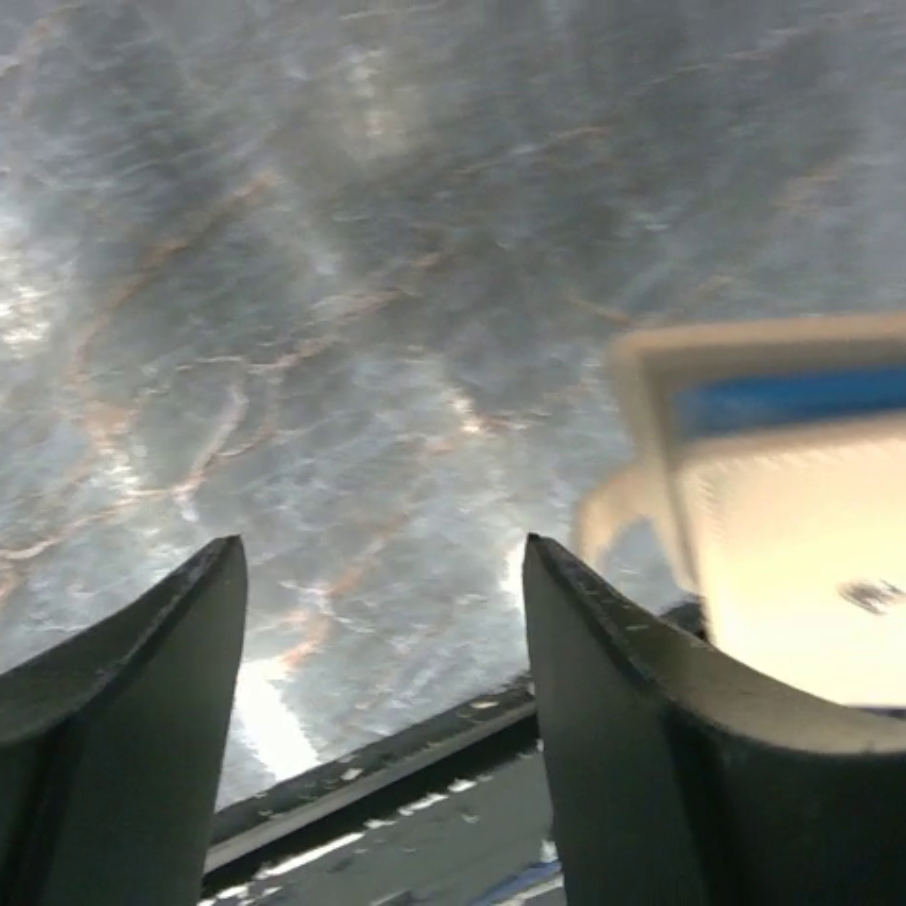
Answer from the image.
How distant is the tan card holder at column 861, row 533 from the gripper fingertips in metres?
0.077
